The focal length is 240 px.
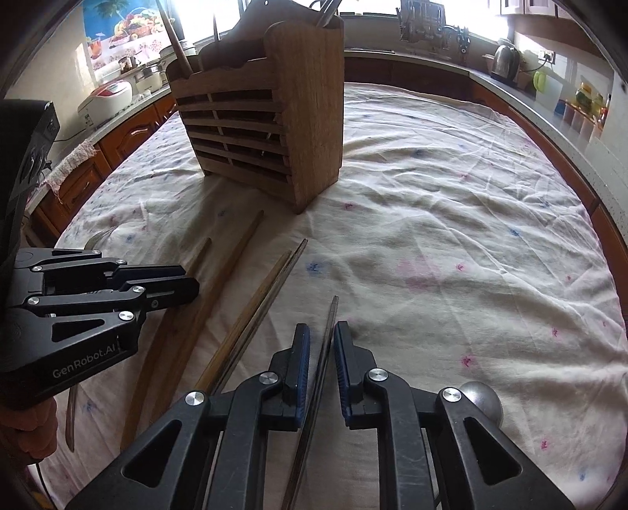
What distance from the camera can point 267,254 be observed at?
0.526 feet

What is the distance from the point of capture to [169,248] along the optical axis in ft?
0.561

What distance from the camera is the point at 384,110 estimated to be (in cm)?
30.8

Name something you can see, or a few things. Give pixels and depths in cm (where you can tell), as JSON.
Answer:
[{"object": "spoon bowl", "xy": [481, 399], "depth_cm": 9.3}, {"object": "thin metal utensil handle", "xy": [332, 314], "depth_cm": 13.3}, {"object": "kettle", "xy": [504, 61]}]

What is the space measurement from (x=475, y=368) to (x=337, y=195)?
16.0 centimetres

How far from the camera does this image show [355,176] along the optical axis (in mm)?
205

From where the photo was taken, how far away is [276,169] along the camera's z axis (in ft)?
0.522

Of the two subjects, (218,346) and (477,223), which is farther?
(477,223)

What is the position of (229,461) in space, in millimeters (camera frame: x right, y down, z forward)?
(-21, 45, 40)

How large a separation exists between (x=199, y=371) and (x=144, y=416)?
53 millimetres

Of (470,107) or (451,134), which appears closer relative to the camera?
(451,134)

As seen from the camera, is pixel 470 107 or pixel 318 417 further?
pixel 470 107

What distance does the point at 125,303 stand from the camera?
8.6 centimetres

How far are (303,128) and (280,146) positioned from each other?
0.019 metres

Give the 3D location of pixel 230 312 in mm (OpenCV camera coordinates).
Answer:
(-53, 26, 137)

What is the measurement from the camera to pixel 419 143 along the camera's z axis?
0.789ft

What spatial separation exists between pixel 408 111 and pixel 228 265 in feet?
1.176

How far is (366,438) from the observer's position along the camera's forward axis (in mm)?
93
